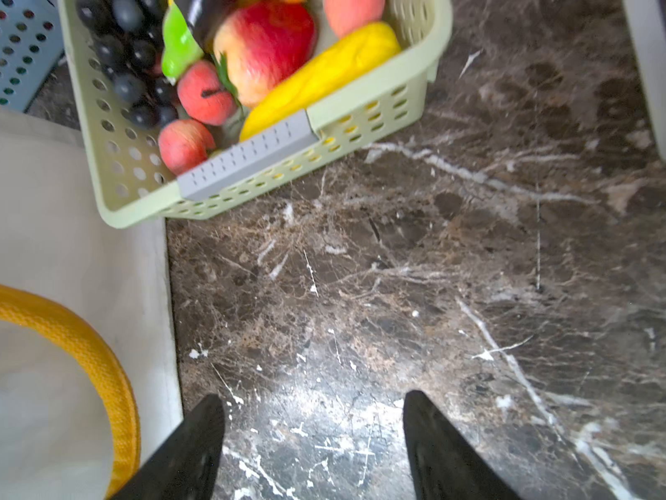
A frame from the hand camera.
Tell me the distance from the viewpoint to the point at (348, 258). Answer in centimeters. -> The point at (348, 258) sits 20.6 cm from the camera.
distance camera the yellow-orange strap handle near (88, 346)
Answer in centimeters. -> The camera sees the yellow-orange strap handle near (88, 346) at a depth of 15.3 cm.
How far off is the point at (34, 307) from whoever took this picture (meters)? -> The distance between the lens and the point at (34, 307) is 0.135 m.
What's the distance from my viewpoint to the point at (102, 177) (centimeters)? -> The distance from the camera to the point at (102, 177) is 16.9 cm.
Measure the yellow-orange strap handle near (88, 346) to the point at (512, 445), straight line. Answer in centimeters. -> The estimated distance from the point at (512, 445) to the yellow-orange strap handle near (88, 346) is 25.7 cm.
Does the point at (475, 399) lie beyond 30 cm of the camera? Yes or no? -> no
